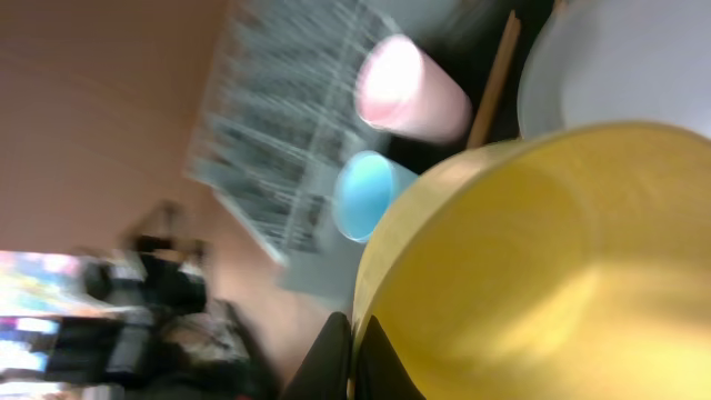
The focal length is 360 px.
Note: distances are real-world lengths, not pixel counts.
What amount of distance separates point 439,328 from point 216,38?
960 millimetres

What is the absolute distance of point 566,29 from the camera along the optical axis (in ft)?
0.894

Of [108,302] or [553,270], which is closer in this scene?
[553,270]

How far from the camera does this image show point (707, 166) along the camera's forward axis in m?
0.100

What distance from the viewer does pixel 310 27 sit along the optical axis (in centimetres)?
61.8

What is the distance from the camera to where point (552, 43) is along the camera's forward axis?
277mm

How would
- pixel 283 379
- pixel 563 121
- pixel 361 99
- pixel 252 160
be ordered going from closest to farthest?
pixel 563 121 < pixel 361 99 < pixel 283 379 < pixel 252 160

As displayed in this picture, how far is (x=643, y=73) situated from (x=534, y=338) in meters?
0.206

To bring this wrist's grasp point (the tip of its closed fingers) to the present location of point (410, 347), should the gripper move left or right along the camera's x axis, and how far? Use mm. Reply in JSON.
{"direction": "right", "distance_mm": 22}

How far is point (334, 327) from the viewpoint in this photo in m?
0.082

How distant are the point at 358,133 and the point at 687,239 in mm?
298

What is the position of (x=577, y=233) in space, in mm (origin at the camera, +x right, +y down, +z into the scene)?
(84, 13, 133)

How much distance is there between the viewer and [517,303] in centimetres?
14.5

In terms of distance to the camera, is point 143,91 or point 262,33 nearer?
point 262,33

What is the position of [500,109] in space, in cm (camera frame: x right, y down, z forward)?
(13.2, -8.0, 32.0)

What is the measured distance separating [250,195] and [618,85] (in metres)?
0.588

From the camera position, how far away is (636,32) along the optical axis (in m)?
0.246

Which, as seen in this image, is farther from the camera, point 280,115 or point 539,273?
point 280,115

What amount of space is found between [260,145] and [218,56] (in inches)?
14.24

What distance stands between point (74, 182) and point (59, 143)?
91 millimetres

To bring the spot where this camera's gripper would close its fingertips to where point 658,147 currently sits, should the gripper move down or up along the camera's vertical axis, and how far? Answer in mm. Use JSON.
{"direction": "up", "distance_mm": 50}

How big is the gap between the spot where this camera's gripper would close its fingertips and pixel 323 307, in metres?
0.401

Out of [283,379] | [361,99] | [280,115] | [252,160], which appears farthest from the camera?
[252,160]

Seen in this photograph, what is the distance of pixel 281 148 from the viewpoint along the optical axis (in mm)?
637

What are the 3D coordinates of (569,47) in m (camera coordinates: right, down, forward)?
(0.167, -0.117, 0.275)

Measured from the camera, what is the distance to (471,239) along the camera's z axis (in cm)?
13.5

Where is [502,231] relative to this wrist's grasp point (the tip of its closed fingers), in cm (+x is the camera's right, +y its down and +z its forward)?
(5.7, -2.3, 4.1)
